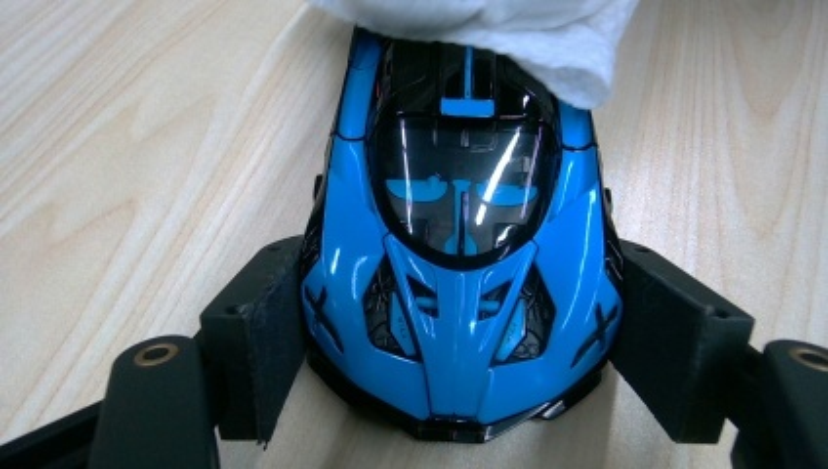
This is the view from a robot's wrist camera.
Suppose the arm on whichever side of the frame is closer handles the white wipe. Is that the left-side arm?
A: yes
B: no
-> B
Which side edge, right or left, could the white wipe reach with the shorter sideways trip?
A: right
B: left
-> A
